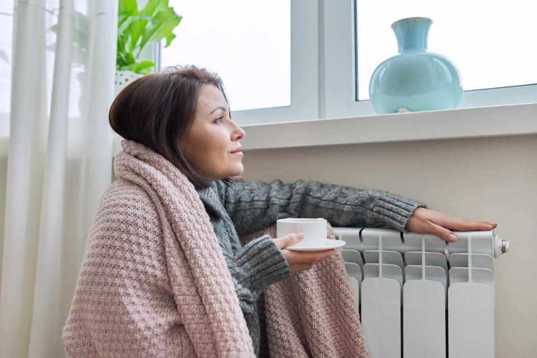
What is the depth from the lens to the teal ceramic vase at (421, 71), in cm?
104.3
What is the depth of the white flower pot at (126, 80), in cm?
132.2
